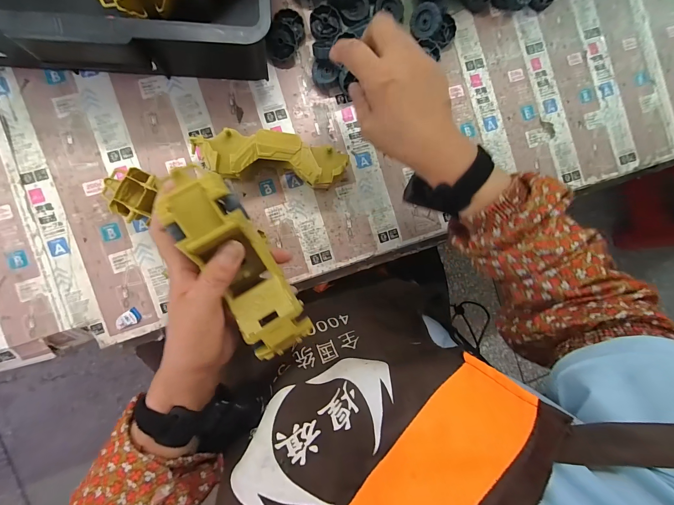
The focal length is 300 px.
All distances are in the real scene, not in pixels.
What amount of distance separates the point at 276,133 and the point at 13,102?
30.6 centimetres

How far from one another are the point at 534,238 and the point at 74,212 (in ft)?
1.629

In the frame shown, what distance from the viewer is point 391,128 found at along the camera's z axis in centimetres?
27.3

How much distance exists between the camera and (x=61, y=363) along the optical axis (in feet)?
3.379

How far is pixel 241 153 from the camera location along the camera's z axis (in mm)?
324

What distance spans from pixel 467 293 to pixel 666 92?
771 millimetres

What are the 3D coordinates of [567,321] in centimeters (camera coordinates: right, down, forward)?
(20.4, 6.1, 26.5)

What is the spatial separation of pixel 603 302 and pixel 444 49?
36.5 cm

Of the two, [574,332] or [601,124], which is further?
[601,124]

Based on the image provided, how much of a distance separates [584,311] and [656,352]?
0.163 ft

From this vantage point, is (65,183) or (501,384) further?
(65,183)

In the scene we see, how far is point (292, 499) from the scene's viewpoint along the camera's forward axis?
20.8 centimetres

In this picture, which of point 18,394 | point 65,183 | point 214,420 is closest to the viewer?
point 214,420

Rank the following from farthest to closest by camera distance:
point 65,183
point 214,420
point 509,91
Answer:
point 509,91, point 65,183, point 214,420

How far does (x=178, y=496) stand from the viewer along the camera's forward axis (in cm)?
25.4

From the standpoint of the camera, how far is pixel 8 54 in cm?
32.3

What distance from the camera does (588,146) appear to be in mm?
422

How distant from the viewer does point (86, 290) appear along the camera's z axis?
0.356 meters

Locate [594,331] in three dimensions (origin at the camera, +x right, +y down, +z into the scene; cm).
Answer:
(22.2, 6.8, 25.8)

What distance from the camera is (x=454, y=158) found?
0.893 ft

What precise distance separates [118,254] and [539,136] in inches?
22.63

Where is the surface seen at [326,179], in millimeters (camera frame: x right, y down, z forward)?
(-12, -84, 343)
